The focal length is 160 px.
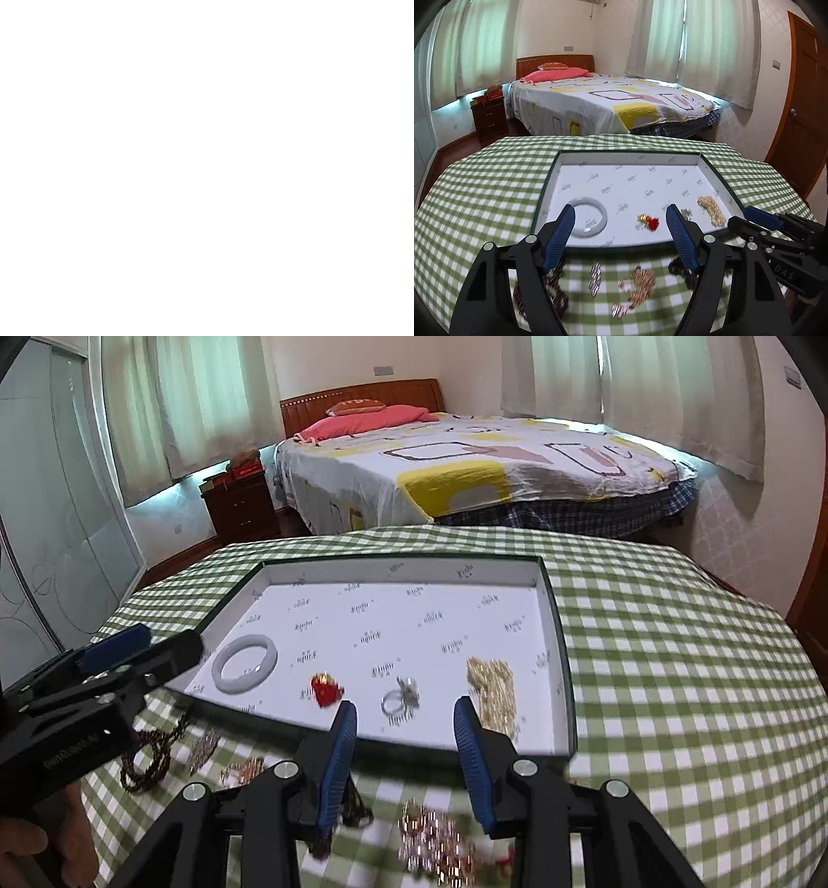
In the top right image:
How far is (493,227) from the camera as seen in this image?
0.583 feet

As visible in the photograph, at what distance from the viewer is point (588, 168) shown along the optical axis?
32.5 cm

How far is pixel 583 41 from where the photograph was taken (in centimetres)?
207.1

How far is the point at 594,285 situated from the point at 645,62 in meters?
2.13

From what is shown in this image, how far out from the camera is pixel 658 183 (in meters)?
0.30

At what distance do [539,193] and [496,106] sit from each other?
190.2 cm

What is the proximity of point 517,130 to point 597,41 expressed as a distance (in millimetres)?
2009

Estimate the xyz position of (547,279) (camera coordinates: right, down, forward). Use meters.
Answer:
(-0.087, 0.132, 0.137)

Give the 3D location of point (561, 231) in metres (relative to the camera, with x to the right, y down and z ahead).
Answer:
(-0.037, 0.040, 0.088)

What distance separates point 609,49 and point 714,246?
279.0cm

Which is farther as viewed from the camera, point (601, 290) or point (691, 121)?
point (691, 121)

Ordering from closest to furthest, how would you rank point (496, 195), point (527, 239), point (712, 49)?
point (527, 239), point (496, 195), point (712, 49)

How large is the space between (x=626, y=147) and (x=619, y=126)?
133mm

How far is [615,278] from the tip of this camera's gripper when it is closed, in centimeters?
10.1

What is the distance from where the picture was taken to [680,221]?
3.55 inches

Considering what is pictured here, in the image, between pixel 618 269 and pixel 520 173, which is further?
pixel 520 173

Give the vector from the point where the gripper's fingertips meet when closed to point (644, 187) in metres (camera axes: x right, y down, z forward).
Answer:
(0.043, 0.004, 0.161)

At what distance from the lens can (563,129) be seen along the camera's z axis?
729mm

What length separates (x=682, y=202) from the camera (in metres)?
0.27

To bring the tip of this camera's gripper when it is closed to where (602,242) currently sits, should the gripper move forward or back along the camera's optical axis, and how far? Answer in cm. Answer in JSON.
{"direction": "forward", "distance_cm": 6.4}

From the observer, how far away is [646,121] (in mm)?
591

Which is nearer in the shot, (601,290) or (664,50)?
(601,290)

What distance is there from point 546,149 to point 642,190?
0.26 metres

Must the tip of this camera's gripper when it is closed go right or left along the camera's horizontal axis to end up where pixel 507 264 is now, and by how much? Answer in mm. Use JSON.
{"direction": "left", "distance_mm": 59}

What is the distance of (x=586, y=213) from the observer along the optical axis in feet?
0.76

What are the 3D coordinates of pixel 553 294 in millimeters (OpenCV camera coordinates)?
(-77, 145, 125)

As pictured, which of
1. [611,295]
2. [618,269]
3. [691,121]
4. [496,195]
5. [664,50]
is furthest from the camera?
[664,50]
